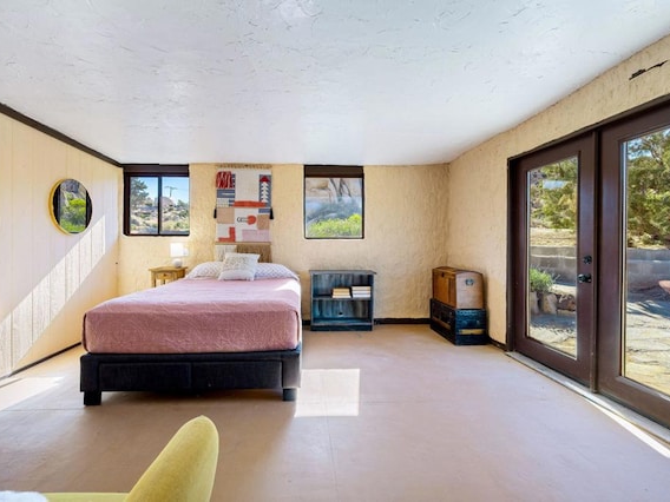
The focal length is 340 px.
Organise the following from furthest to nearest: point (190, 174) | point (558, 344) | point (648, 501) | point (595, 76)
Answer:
point (190, 174), point (558, 344), point (595, 76), point (648, 501)

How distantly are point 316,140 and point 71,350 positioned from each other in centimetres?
366

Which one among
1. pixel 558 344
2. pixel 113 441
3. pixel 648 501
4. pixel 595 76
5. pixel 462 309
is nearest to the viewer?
pixel 648 501

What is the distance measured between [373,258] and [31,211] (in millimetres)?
4060

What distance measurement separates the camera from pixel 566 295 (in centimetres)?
300

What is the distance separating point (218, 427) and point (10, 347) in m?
2.34

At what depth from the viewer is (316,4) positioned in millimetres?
1715

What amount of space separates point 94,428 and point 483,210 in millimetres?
4279

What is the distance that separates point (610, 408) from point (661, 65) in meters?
2.24

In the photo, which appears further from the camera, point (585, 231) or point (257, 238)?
point (257, 238)

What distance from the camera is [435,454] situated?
75.6 inches

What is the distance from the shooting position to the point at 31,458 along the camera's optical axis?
1846 millimetres

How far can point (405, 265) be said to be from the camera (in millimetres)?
5208

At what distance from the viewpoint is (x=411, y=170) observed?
5.20 metres

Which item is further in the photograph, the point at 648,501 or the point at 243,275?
the point at 243,275

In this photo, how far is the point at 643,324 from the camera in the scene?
235 cm

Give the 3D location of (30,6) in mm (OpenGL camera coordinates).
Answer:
(-1531, 1229, -1684)

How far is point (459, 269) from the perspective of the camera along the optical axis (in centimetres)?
464

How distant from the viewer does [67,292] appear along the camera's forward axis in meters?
3.80

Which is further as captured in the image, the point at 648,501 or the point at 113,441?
the point at 113,441

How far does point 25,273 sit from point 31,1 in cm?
258

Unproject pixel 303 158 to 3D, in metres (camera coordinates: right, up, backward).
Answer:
(-0.44, 1.29, -4.74)

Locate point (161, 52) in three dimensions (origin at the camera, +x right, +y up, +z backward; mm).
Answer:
(-1088, 1242, -2111)
